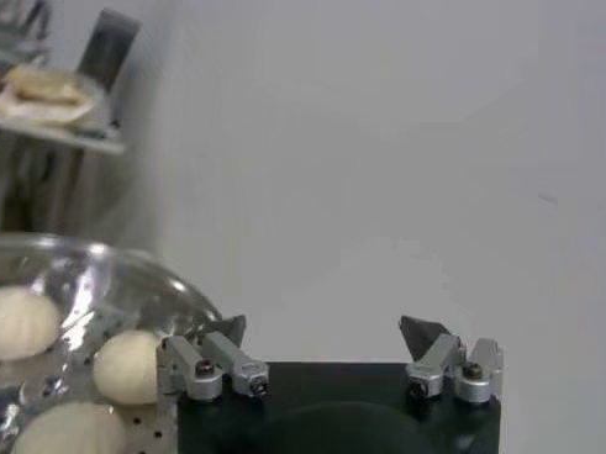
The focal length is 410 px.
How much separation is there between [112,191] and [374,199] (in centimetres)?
97.0

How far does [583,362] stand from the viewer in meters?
0.326

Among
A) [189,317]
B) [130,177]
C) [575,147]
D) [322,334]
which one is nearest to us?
[575,147]

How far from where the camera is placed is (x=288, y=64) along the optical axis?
2.153 ft

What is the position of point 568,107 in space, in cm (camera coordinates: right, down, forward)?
(23.8, -10.6, 35.8)

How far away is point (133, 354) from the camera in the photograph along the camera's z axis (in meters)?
0.370

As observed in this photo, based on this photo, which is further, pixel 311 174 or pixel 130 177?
pixel 130 177

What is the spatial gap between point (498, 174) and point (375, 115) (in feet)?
0.589

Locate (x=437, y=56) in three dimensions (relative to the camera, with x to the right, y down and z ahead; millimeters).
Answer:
(154, -195, 459)

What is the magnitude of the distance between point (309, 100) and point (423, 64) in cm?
19.1

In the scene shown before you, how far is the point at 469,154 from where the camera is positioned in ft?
1.370

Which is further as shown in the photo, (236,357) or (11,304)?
(11,304)

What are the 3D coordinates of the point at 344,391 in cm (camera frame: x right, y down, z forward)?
(1.6, 6.1, 14.9)

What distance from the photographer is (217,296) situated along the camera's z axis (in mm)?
755

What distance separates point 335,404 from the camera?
0.461ft

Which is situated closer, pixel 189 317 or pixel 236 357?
pixel 236 357

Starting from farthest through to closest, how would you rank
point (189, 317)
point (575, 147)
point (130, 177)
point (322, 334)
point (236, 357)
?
point (130, 177)
point (322, 334)
point (189, 317)
point (575, 147)
point (236, 357)

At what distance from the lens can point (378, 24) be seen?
20.83 inches

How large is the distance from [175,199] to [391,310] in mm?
611

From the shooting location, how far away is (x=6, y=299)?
14.50 inches

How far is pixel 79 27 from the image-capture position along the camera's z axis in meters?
1.173

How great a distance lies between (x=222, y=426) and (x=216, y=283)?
2.126ft

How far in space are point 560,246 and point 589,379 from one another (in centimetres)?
11.0
